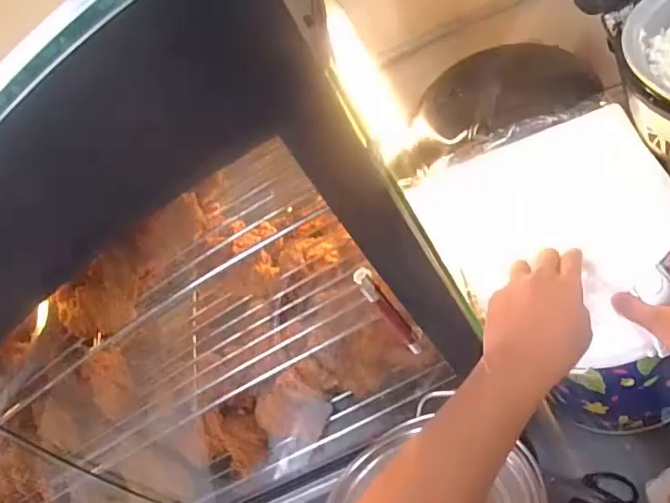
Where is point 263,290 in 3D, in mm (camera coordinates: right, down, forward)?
(-77, 39, 603)

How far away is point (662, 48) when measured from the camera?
1.947ft

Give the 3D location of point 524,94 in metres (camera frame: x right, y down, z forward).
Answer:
(0.266, -0.236, 0.789)

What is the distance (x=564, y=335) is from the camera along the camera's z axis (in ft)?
1.338

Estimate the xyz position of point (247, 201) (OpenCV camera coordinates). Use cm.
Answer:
(-8.4, -4.7, 53.4)

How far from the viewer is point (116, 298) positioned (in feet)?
1.575

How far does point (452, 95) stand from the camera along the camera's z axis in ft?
2.673

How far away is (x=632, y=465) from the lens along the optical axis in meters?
0.560

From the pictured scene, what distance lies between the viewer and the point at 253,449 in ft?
2.062

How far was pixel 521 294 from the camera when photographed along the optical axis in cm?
42.3

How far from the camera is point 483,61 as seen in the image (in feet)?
2.637

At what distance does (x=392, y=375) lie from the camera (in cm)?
63.4
